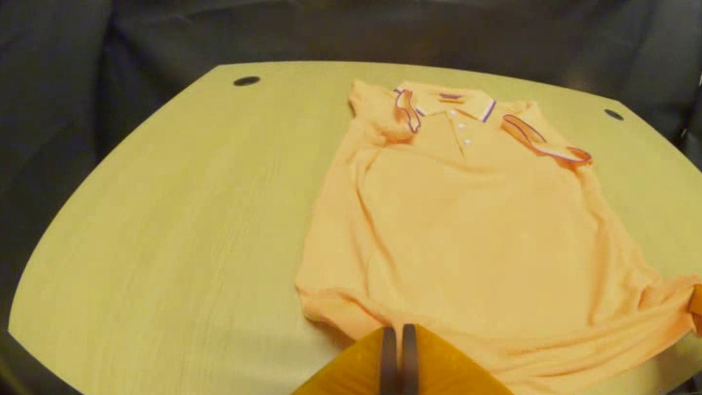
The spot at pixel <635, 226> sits 25.9 centimetres from the camera.
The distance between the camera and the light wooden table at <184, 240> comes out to 27.7 centimetres.
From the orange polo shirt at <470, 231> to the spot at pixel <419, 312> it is 10.5 centimetres.
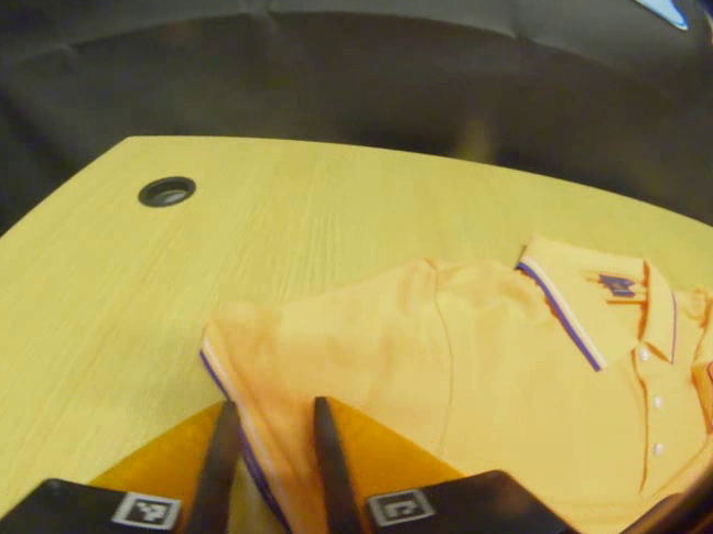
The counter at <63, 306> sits 16.2 centimetres from the camera.
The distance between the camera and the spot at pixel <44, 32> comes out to 27.0 centimetres.
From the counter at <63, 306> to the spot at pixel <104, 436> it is 10.5 centimetres.
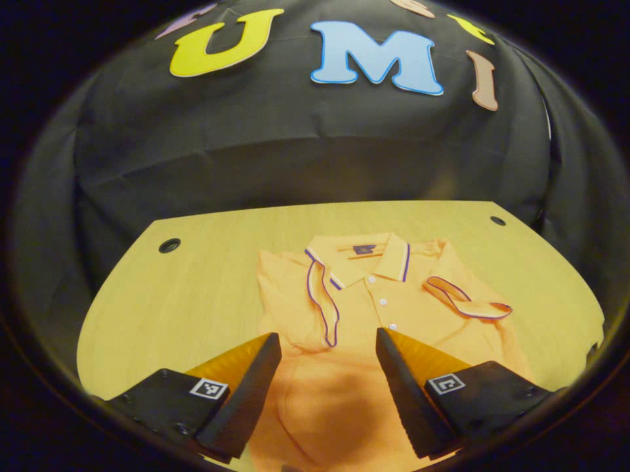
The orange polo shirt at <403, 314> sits 22.6 centimetres from the camera.
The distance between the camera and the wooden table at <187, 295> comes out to 26.6 centimetres.
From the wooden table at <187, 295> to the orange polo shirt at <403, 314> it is 30.9 centimetres.
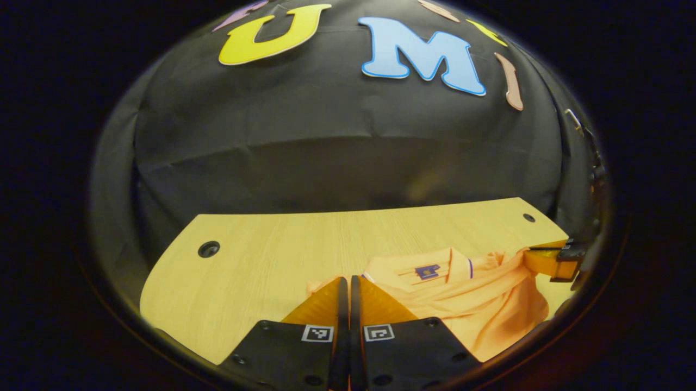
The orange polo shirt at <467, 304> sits 14.2 centimetres from the camera.
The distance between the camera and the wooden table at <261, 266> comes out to 23.6 centimetres.
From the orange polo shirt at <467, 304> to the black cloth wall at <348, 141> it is 40.5 centimetres.
